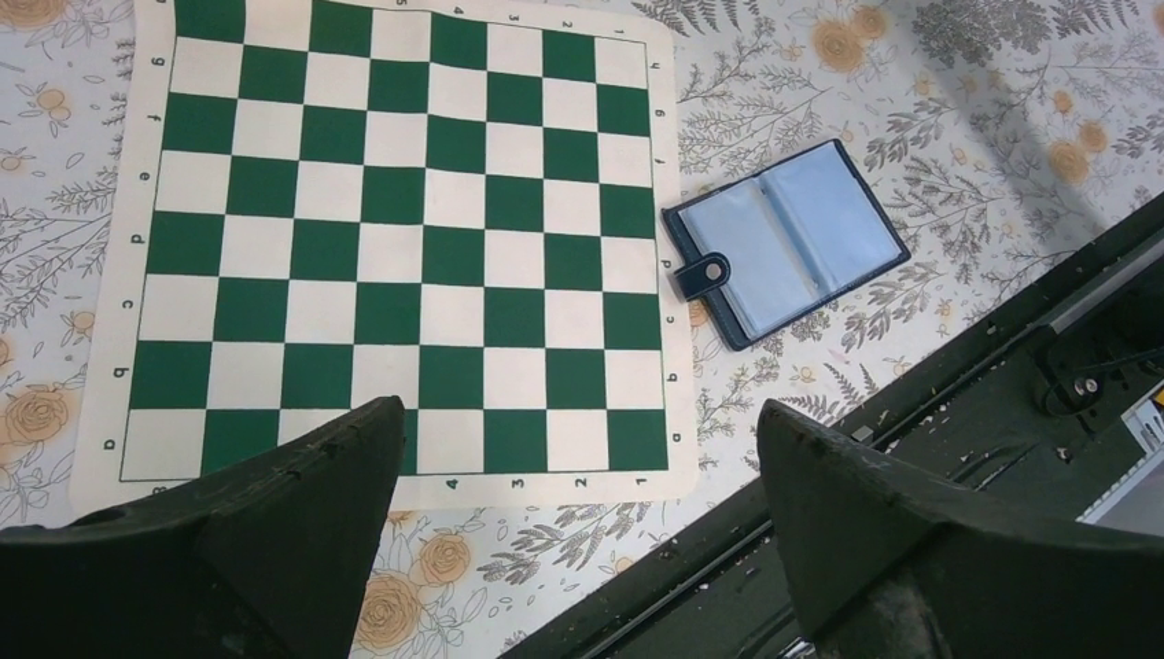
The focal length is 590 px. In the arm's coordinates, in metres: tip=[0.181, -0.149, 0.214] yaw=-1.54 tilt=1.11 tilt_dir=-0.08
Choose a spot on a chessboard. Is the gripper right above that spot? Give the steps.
Chessboard: pixel (398, 181)
Where the gripper would land: (506, 444)
Gap right in the image ~ -0.070 m
Gap up in the image ~ 0.156 m
Image right, in the arm's axes = (cos(yaw), sin(yaw)) = (cos(-1.54), sin(-1.54)) = (0.031, -1.000)
Image up, in the arm's axes = (-sin(yaw), cos(yaw)) = (1.000, 0.031)
Move = gap right * image right + gap up * image up = -0.070 * (0.031, -1.000) + 0.156 * (1.000, 0.031) = (0.154, 0.075) m
Goal = tip + move = (0.181, -0.149) + (0.154, 0.075) = (0.335, -0.074) m
Distance to move = sqrt(0.154**2 + 0.075**2) = 0.171 m
Lined up (within 0.02 m)? 0.171 >= 0.02, so no
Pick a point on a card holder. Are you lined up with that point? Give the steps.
Card holder: pixel (785, 239)
Where the gripper would land: (506, 444)
Gap right in the image ~ 0.182 m
Gap up in the image ~ 0.136 m
Image right, in the arm's axes = (cos(yaw), sin(yaw)) = (cos(-1.54), sin(-1.54)) = (0.031, -1.000)
Image up, in the arm's axes = (-sin(yaw), cos(yaw)) = (1.000, 0.031)
Move = gap right * image right + gap up * image up = 0.182 * (0.031, -1.000) + 0.136 * (1.000, 0.031) = (0.142, -0.178) m
Goal = tip + move = (0.181, -0.149) + (0.142, -0.178) = (0.323, -0.327) m
Distance to move = sqrt(0.142**2 + (-0.178)**2) = 0.228 m
Lined up (within 0.02 m)? 0.228 >= 0.02, so no
